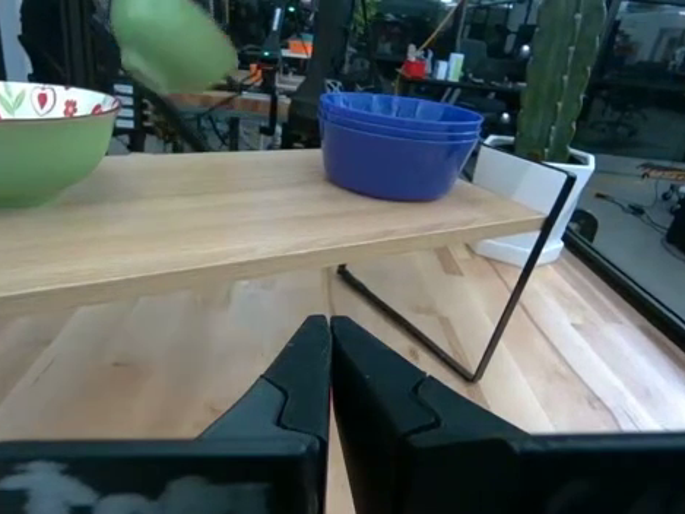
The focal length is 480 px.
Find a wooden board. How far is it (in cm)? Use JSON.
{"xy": [129, 370], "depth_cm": 36.3}
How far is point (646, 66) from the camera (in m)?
3.56
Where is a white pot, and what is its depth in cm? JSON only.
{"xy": [516, 177], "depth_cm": 56.1}
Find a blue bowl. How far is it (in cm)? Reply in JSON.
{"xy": [392, 168], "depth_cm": 30.7}
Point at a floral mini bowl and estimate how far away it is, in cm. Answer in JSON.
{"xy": [2, 140], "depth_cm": 21.3}
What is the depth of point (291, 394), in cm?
6.9
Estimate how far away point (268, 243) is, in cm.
24.9
